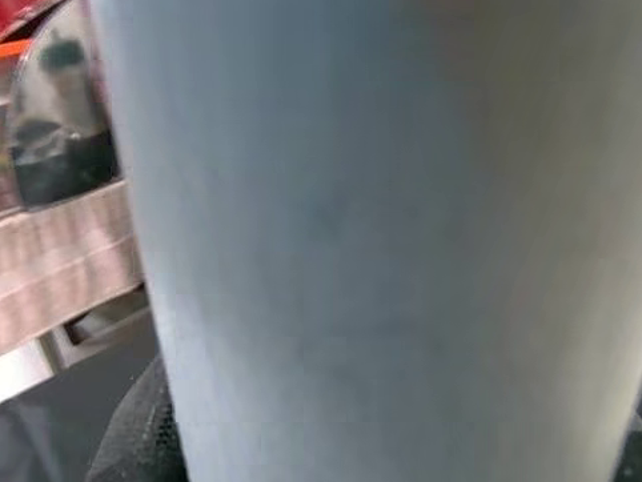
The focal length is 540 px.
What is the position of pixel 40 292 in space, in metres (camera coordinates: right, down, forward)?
(-0.426, 0.078, 0.803)

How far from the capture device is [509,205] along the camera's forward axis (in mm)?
44

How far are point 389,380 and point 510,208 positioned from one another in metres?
0.019

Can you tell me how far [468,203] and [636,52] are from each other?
0.017 meters

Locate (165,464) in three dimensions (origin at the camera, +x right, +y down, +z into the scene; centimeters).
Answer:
(-1.8, 2.6, 6.2)

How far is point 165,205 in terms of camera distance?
51 mm

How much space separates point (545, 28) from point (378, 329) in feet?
0.091

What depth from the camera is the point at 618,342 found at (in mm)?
54

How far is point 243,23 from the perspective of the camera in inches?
1.58

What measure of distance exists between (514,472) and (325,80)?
0.146ft

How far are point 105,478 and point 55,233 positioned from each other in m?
0.833

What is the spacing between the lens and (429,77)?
40mm

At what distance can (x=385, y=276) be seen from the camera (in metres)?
0.047

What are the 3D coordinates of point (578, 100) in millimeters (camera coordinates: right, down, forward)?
(20, -11, 42)

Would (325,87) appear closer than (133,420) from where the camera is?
Yes

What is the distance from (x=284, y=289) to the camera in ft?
0.161

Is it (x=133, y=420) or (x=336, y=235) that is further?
(x=133, y=420)

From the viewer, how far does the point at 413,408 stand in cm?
5.2

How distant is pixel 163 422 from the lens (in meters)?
0.067
